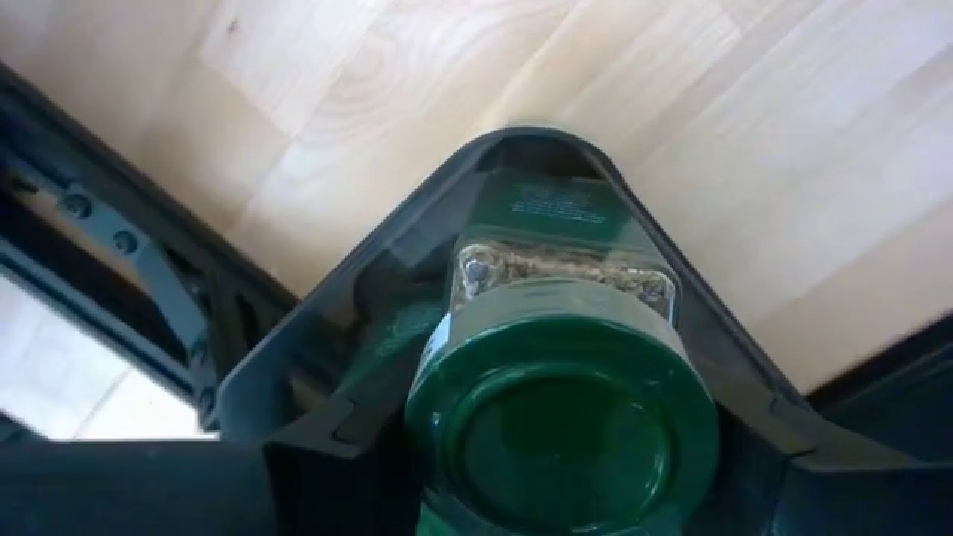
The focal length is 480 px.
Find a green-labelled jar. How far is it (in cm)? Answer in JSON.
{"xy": [560, 423], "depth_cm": 7.0}
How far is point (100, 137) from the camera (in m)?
0.201
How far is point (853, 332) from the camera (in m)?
0.208
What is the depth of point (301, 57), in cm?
17.9
